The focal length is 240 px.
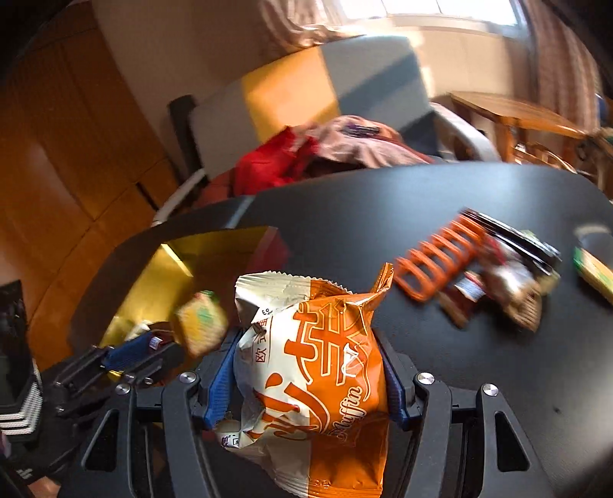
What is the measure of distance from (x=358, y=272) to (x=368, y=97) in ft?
2.647

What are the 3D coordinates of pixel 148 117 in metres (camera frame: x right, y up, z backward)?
(-1.105, 1.060, -1.124)

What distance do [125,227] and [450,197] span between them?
4.917 ft

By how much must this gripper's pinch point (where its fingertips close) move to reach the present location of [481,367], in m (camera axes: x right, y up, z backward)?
(0.153, -0.051, -0.022)

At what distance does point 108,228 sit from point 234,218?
3.471ft

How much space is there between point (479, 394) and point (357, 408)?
4.8 centimetres

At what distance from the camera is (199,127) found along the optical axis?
3.163 feet

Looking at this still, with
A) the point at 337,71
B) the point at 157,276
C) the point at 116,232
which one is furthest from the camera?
the point at 116,232

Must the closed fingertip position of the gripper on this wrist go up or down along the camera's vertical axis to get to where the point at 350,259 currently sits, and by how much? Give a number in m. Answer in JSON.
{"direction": "up", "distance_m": 0.048}

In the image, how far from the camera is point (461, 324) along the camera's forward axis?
0.608 feet

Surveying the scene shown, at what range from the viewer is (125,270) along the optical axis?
23.16 inches

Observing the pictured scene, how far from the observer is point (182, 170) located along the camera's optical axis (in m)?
1.454

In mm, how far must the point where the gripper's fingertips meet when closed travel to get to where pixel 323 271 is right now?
171

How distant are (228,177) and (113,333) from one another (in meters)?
0.736

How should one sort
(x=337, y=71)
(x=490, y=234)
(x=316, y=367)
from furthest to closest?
(x=337, y=71), (x=490, y=234), (x=316, y=367)

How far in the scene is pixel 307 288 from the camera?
0.115 meters

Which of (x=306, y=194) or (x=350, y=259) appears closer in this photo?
(x=350, y=259)

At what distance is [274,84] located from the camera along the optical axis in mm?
761

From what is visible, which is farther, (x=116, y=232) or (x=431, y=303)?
(x=116, y=232)

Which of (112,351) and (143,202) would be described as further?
(143,202)

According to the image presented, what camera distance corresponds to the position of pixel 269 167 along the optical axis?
0.696m

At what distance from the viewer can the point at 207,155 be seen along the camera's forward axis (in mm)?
1051

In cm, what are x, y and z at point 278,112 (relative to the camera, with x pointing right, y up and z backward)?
(-11.5, 65.5, -83.5)

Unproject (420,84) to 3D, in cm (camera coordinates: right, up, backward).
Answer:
(43.7, 70.0, -61.0)

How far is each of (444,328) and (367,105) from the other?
876 millimetres

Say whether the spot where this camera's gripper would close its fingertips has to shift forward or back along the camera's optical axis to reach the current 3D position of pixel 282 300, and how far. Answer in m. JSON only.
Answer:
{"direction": "back", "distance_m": 0.021}

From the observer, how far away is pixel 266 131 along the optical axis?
901mm
